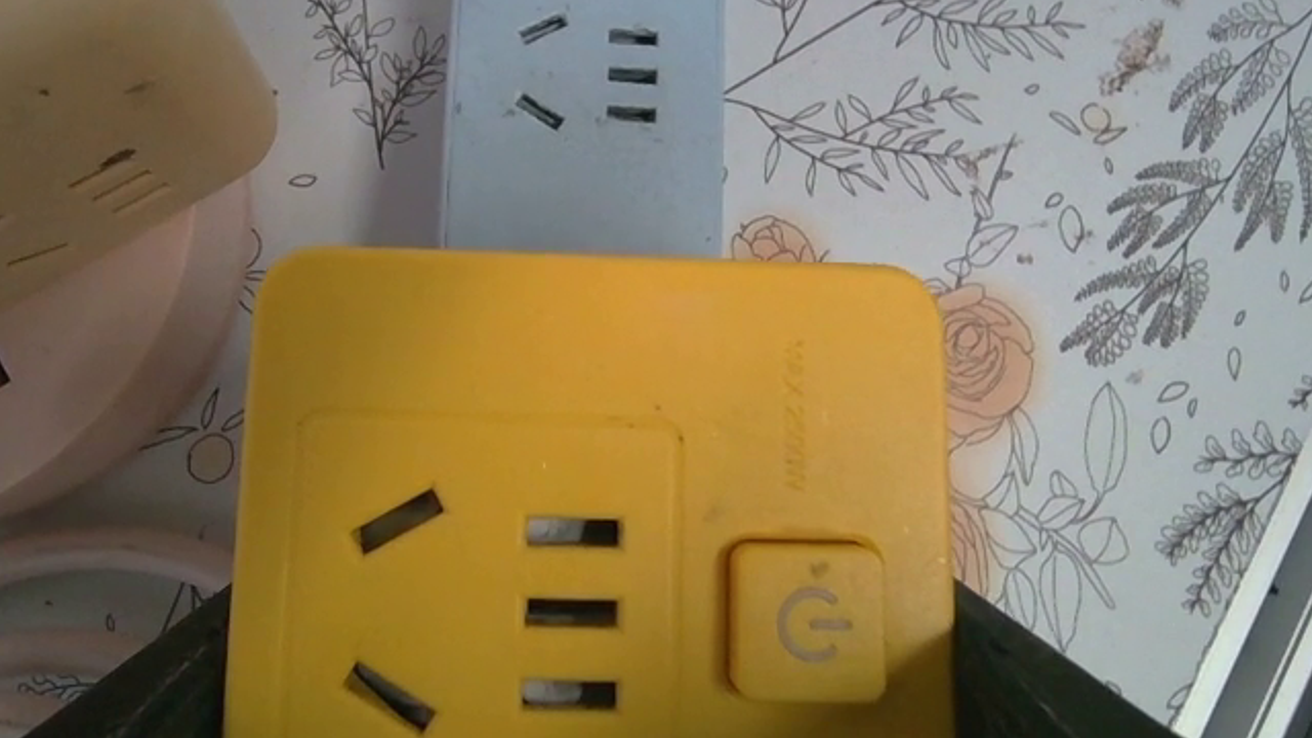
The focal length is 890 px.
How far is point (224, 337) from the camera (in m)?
0.156
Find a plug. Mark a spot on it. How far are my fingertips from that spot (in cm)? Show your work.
Where the fingertips would meet: pixel (582, 613), depth ≈ 9.5 cm
Plug: pixel (589, 3), depth ≈ 14.1 cm
Forward = object depth - fingertip depth = 14.1 - 9.5 = 4.6 cm
Right of the fingertips ≈ 0.2 cm
Down from the fingertips ≈ -8.0 cm
Straight-line distance = √(forward² + right² + down²) = √(4.6² + 0.2² + (-8.0)²) = 9.2 cm
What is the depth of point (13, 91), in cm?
7.9
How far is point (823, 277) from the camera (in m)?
0.077
